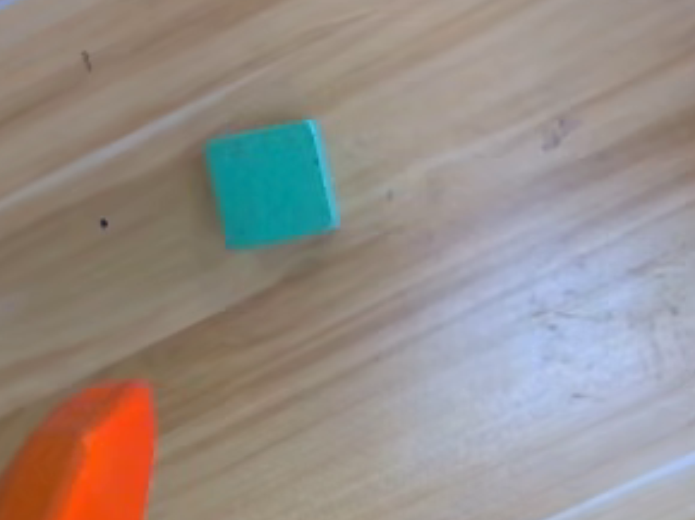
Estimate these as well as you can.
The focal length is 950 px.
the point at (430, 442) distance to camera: 38.7 cm.
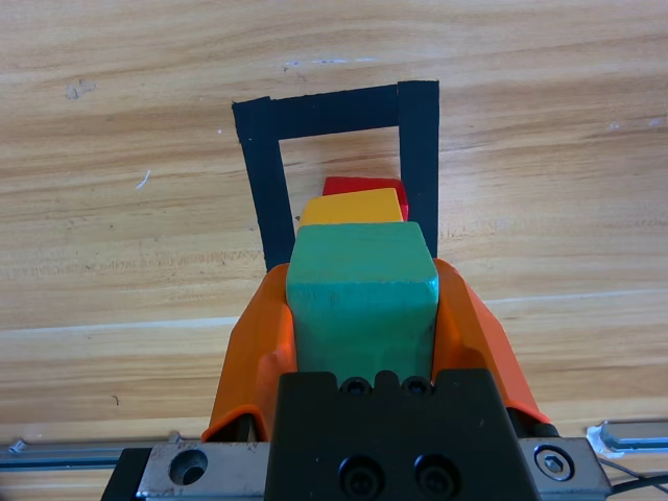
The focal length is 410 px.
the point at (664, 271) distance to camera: 23.7 cm.
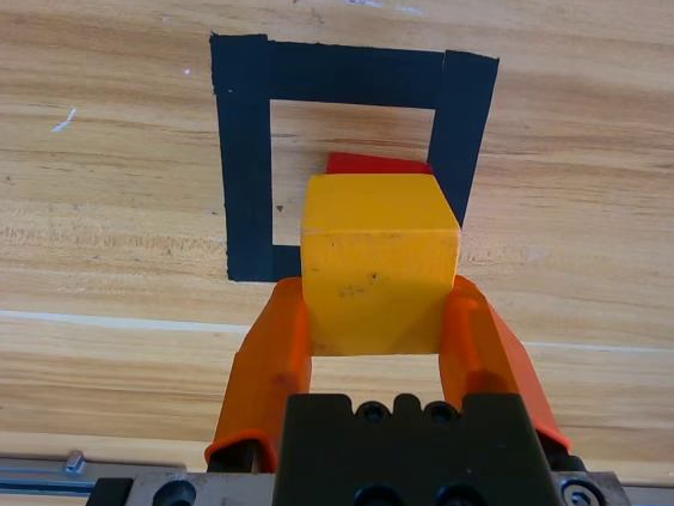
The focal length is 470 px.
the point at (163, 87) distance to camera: 17.5 cm.
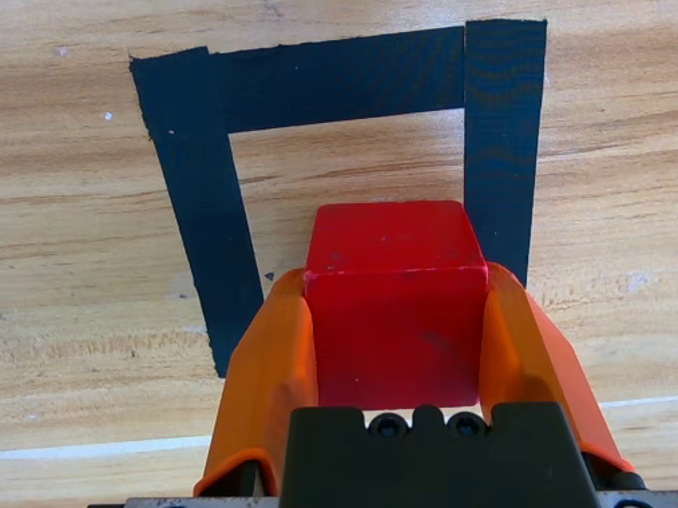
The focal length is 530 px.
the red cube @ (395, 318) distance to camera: 11.7 cm.
